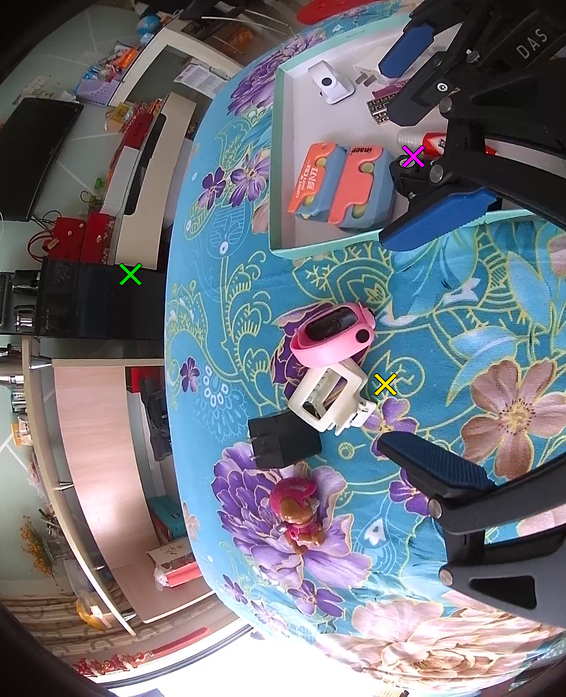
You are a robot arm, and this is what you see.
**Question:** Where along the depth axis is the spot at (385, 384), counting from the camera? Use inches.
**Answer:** I'd estimate 6.9 inches.

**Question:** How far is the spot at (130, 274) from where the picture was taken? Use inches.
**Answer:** I'd say 39.4 inches.

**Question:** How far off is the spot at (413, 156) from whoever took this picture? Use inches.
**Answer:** 5.1 inches.

